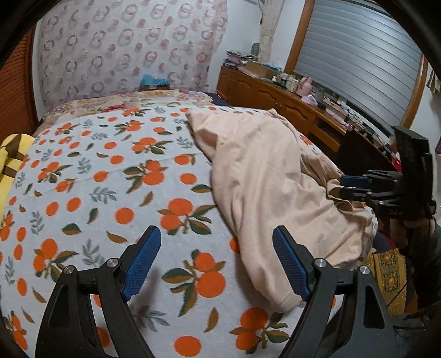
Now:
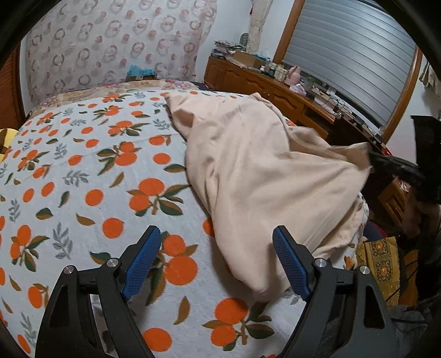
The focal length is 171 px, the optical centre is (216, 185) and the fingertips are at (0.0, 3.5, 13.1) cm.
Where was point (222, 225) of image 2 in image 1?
[246, 243]
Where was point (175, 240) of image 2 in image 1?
[205, 257]
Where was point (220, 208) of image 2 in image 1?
[245, 227]
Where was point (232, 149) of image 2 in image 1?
[254, 170]
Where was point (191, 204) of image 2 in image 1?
[218, 224]
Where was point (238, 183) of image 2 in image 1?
[259, 203]
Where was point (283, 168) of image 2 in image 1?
[299, 188]
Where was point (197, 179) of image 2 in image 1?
[223, 200]
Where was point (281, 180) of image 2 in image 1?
[297, 199]
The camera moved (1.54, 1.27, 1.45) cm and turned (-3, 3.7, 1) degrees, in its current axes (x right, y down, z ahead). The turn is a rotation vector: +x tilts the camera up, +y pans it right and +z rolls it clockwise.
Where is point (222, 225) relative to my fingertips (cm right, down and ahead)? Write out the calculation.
Same point in image 1: (246, 243)
Lens distortion: too large to triangulate
Estimated depth ≈ 12.8 cm
Right of the camera = (x − centre x) × depth / focal length = (222 − 216) × 12.8 / 171 = 0.4 cm
Down from the camera = (y − centre y) × depth / focal length = (225 − 185) × 12.8 / 171 = 3.0 cm
Offset = (right, down, depth) − fingertips = (0.4, 3.0, 12.8) − (0.0, 3.5, 13.1) = (0.4, -0.5, -0.3) cm
If I closed now, would that point be between the fingertips? yes
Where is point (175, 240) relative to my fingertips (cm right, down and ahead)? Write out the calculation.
Same point in image 1: (205, 257)
Lens distortion: too large to triangulate
Estimated depth ≈ 13.3 cm
Right of the camera ≈ -3.4 cm
Down from the camera ≈ 4.6 cm
Offset = (right, down, depth) − fingertips = (-3.4, 4.6, 13.3) − (0.0, 3.5, 13.1) = (-3.4, 1.1, 0.2) cm
If I closed now, would that point be between the fingertips? maybe
